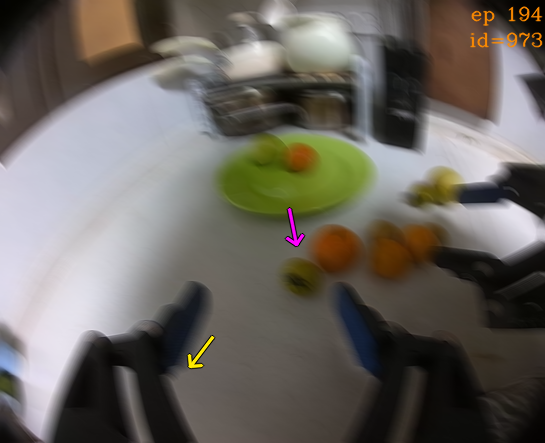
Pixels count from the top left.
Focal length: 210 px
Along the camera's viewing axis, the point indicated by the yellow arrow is 13.7 cm out.
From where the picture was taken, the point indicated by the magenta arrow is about 21.0 cm away.
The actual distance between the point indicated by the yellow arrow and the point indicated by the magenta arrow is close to 15.3 cm.
